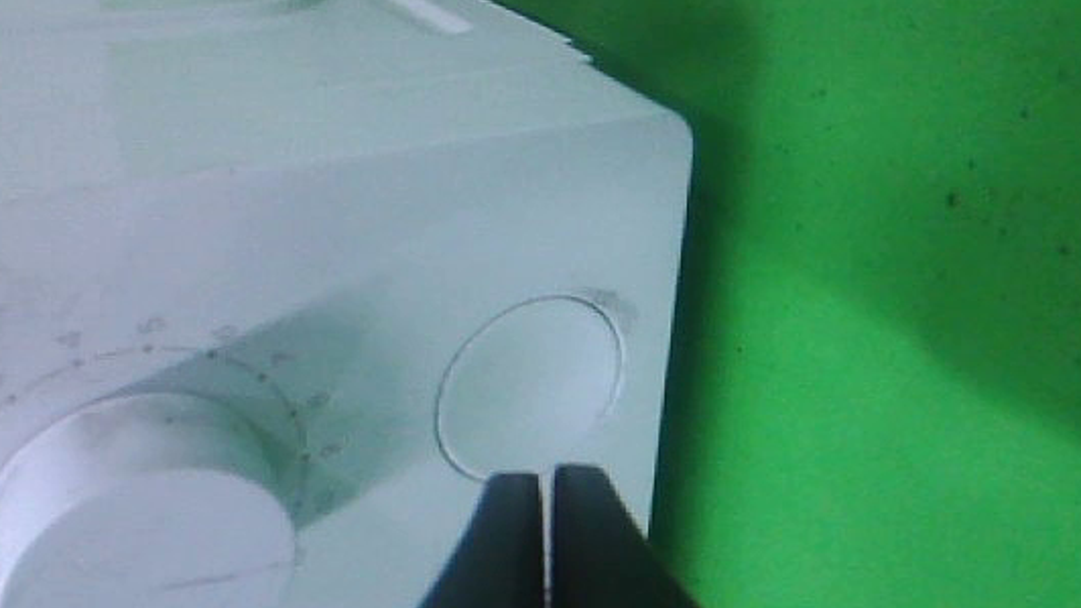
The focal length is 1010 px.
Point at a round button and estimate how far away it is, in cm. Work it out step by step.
Pixel: (531, 385)
Opposite edges: (460, 469), (598, 309)
Apparent size = √((598 − 460)² + (469 − 309)²) = 211 px
Actual size ≈ 3.4 cm
Depth = focal length × actual size ÷ apparent size = 1010 × 3.4 ÷ 211 = 16.3 cm
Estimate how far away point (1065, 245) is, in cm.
12.8
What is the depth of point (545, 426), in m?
0.167
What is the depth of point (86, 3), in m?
0.194
